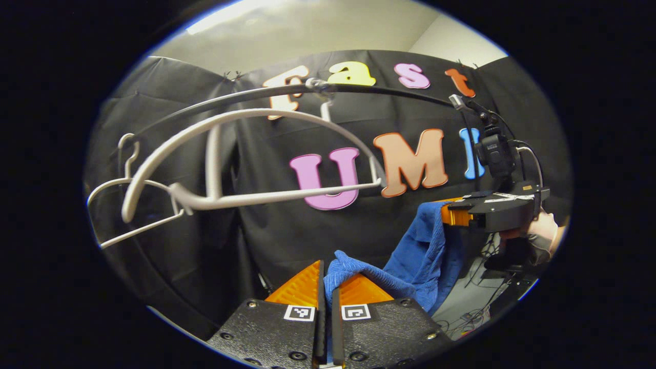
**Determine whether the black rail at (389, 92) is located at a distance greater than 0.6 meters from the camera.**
no

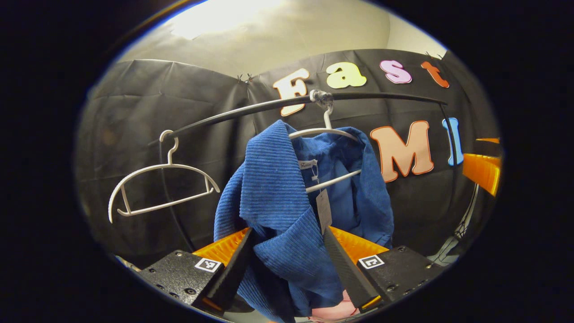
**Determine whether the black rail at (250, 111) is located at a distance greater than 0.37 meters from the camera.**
no

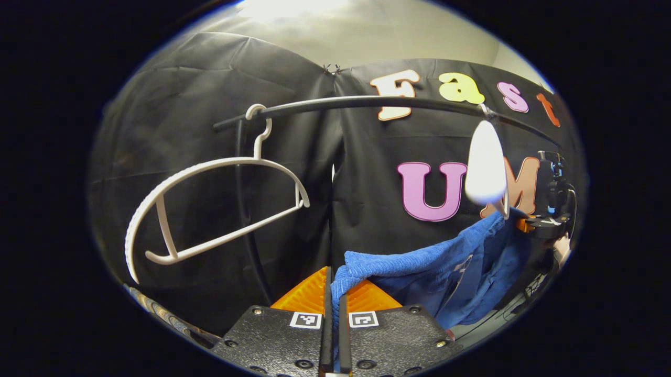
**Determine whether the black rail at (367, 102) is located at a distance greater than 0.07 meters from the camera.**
yes

